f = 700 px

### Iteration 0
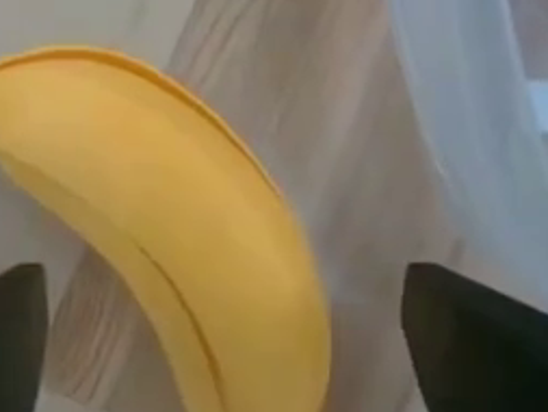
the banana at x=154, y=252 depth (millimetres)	122

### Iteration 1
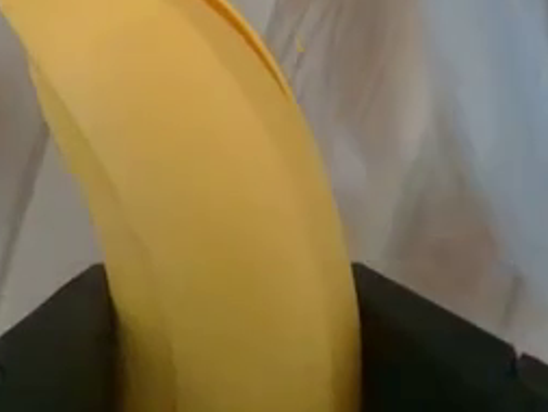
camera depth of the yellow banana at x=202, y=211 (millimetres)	83
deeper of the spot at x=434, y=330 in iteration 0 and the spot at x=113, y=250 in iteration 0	spot at x=113, y=250 in iteration 0
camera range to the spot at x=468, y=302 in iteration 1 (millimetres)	181

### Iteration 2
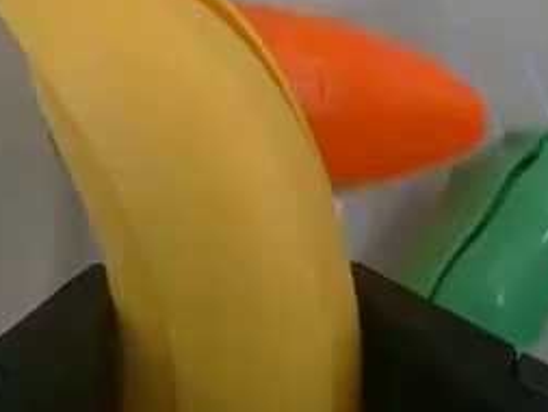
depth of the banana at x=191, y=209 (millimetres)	82

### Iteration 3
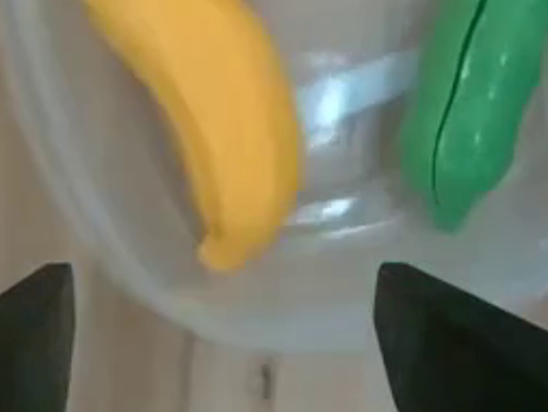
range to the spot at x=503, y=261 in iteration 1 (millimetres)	181
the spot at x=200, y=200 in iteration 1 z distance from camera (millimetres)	83
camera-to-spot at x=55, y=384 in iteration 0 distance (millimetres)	141
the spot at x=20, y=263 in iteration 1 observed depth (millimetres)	169
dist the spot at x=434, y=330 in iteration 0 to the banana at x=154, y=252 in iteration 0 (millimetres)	48
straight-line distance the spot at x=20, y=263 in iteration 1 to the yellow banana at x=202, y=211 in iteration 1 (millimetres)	103
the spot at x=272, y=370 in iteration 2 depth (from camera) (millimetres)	82
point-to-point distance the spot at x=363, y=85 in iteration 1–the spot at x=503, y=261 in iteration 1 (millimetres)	54
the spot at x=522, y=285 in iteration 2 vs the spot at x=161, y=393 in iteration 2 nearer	spot at x=161, y=393 in iteration 2
